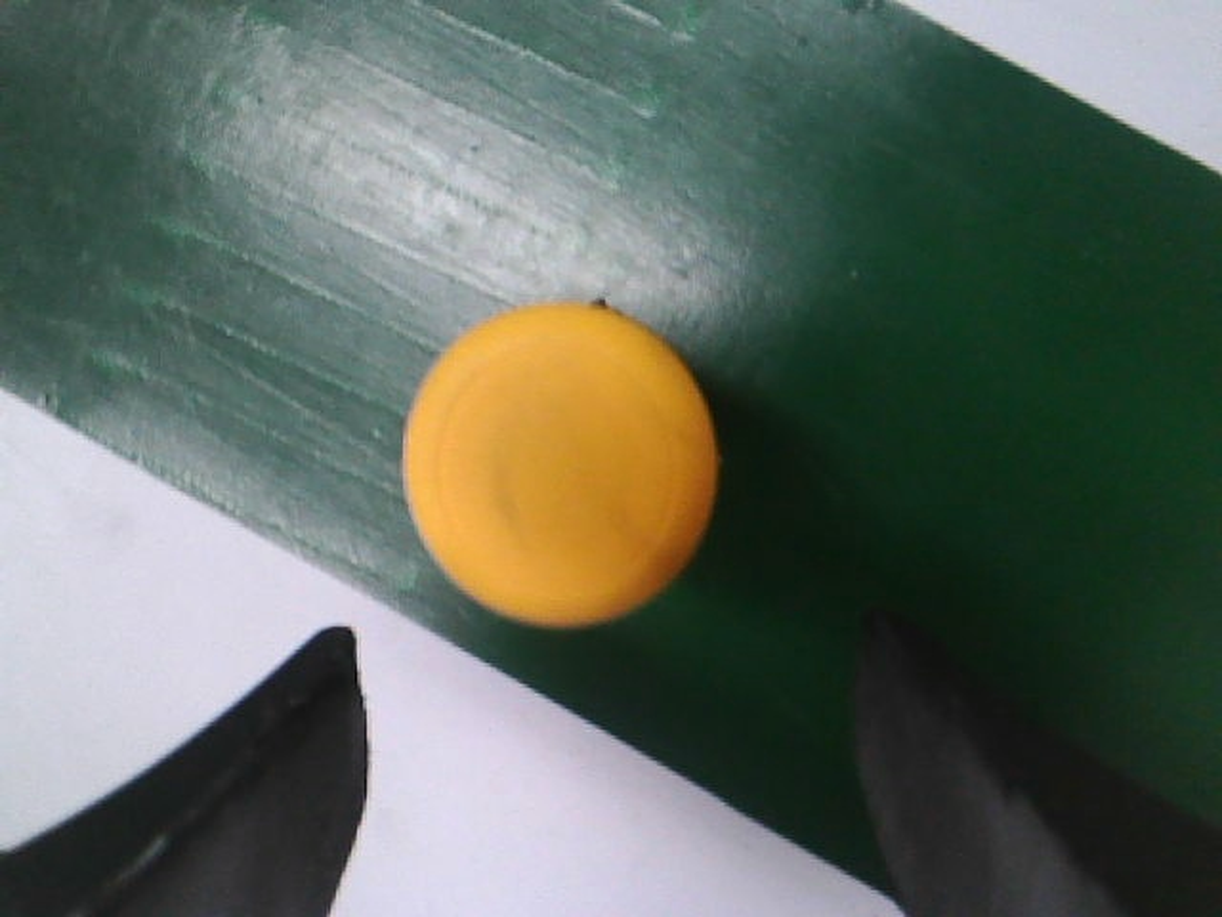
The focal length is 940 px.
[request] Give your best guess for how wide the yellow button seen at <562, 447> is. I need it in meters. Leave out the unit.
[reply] 0.043
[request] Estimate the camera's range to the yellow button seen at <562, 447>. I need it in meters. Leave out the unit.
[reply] 0.124
